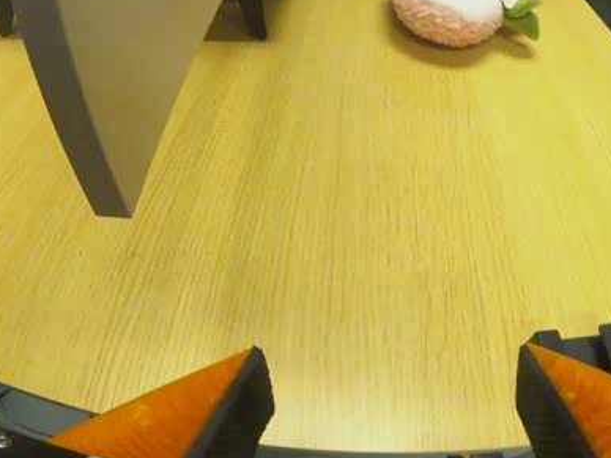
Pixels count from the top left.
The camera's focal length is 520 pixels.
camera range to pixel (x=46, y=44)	0.128 m.
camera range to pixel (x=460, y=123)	0.376 m.
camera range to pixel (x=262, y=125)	0.379 m.
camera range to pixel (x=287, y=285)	0.297 m.
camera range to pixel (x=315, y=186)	0.342 m.
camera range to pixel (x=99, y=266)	0.301 m.
